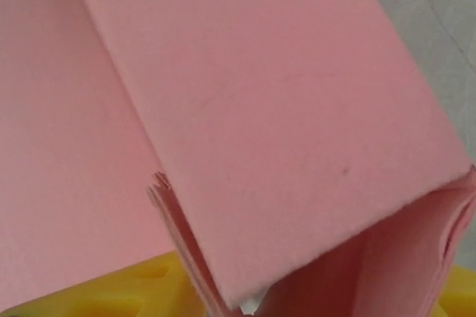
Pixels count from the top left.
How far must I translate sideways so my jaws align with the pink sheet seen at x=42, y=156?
Left by 87 millimetres

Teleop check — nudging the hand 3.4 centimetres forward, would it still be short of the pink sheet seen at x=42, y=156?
Yes

